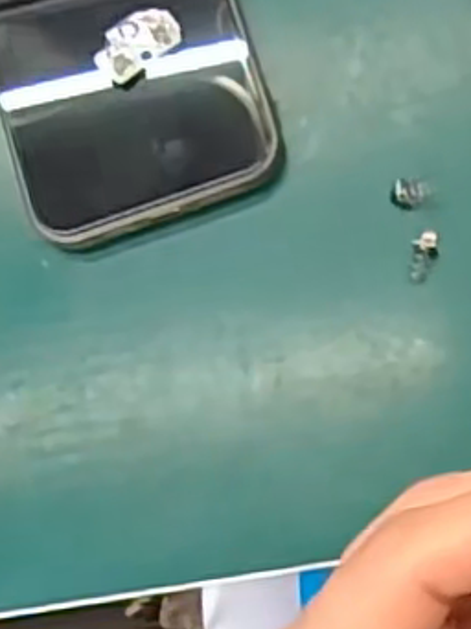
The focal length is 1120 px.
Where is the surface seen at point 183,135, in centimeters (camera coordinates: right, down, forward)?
(-1.5, -5.3, 34.3)

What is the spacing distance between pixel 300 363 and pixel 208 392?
28mm

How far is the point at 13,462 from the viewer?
1.097ft

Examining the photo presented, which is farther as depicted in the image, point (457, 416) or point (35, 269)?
point (35, 269)

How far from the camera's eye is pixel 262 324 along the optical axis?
33.0 centimetres

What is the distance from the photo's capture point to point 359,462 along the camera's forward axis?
0.32 meters

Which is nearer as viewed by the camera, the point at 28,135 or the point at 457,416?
the point at 457,416

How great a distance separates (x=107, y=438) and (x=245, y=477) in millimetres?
43

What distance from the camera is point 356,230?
1.085ft

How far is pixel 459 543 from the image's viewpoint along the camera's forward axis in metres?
0.18

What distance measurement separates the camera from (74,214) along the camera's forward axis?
34.6 centimetres

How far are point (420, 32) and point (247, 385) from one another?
11.9 cm

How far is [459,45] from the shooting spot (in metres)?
0.34

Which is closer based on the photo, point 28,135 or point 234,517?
point 234,517

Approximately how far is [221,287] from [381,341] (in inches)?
1.99

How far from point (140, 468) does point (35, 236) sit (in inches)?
3.11

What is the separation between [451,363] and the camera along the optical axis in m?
0.32

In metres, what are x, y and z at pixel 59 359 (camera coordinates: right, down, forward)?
(-0.052, 0.014, 0.342)

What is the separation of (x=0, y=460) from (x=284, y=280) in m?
0.10

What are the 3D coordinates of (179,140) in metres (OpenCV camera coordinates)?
(-0.016, -0.052, 0.342)

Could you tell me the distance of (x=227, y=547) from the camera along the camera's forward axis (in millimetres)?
319
